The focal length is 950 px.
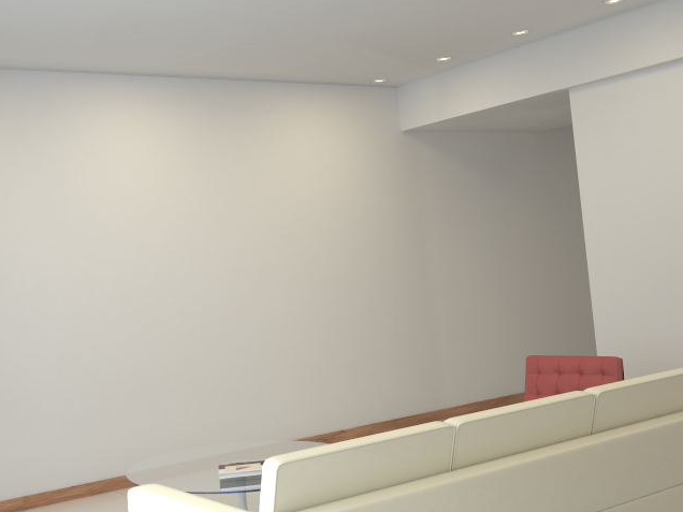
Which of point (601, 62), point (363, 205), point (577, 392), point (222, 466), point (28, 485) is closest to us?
point (577, 392)

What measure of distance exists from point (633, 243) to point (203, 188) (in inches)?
133

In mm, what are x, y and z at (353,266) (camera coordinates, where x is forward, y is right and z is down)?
(8632, 109, 95)

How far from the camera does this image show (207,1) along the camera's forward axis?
18.7ft

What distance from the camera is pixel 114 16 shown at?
19.0 feet

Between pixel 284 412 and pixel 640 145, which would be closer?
pixel 640 145

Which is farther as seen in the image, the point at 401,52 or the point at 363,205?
the point at 363,205

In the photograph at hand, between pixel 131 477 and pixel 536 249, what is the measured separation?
227 inches

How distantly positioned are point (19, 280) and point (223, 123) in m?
2.17

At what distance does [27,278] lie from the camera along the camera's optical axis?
6.82m

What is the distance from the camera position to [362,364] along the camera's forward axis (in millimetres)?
8615

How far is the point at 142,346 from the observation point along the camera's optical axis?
7.33m

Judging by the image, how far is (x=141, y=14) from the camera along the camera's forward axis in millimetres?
5813

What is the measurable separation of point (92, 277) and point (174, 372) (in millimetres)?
1014

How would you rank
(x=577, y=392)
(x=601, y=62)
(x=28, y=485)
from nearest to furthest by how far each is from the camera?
1. (x=577, y=392)
2. (x=28, y=485)
3. (x=601, y=62)

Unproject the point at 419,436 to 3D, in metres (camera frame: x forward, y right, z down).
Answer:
(3.38, 0.27, 0.63)

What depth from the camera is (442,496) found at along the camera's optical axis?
336cm

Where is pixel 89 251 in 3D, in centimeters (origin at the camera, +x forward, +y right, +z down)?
(712, -191, -3)

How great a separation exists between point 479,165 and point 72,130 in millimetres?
4300

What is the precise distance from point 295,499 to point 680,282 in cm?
467

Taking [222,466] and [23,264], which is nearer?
[222,466]

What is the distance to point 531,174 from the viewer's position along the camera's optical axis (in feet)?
33.2

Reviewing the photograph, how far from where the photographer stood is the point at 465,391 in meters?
9.35
